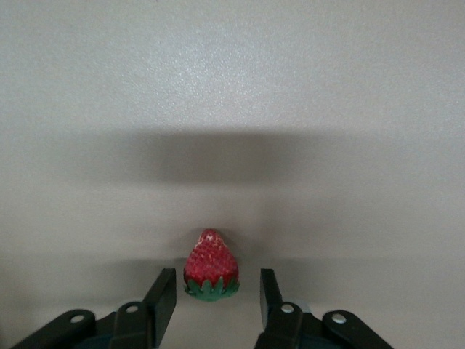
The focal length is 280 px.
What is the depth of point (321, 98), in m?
0.147
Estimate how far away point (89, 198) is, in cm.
15.6
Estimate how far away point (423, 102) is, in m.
0.149
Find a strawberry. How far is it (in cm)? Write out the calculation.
Location: (211, 269)
Edge pixels: (211, 229), (211, 301)
Apparent size = 301 − 229 = 72 px
Actual size ≈ 3.6 cm
Distance from the camera = focal length × actual size ÷ apparent size = 280 × 3.6 ÷ 72 = 14.0 cm
